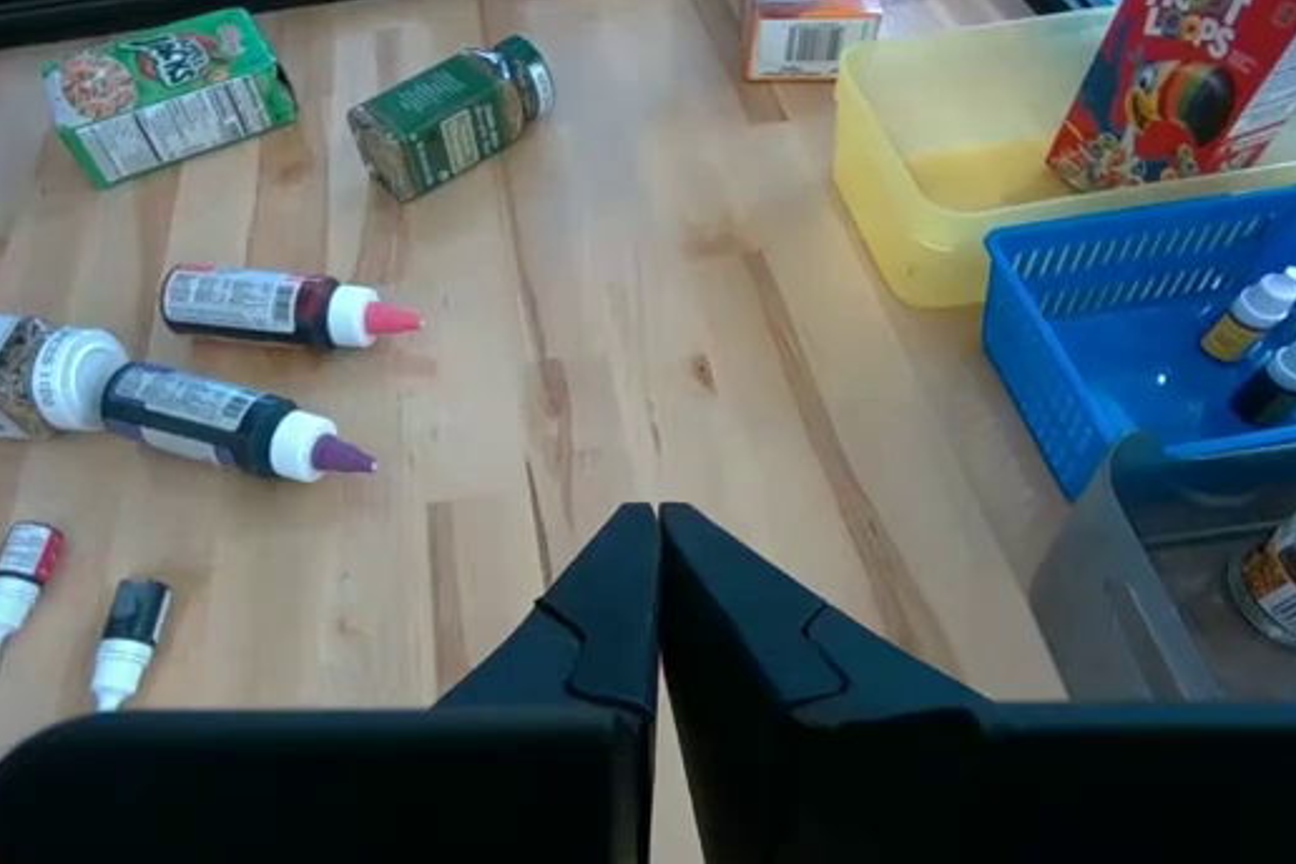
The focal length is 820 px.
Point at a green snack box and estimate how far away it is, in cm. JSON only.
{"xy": [177, 89], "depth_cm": 45.2}
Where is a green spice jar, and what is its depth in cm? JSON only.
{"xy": [455, 111], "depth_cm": 42.8}
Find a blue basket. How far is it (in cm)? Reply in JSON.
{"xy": [1113, 285], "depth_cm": 36.0}
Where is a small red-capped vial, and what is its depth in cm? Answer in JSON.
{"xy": [31, 551], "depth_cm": 31.9}
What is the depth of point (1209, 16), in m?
0.333
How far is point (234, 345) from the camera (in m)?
0.394
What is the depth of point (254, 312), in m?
0.368
